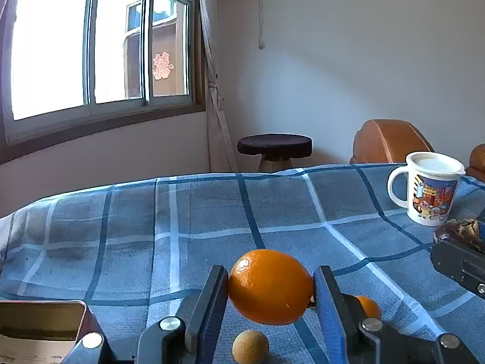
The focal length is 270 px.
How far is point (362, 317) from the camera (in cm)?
8.3
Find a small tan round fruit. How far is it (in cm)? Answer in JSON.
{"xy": [251, 348], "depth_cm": 16.7}
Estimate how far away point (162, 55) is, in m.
1.798
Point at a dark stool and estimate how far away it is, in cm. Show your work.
Position in the image: (275, 149)
Edge pixels: (246, 155), (312, 148)
Size in pixels = √((312 - 246)² + (155 - 148)²) = 66 px
Actual size ≈ 53.0 cm
Distance from the camera = focal length · actual size / size in pixels = 270 · 53.0 / 66 = 216.8 cm
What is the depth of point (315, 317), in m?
0.218
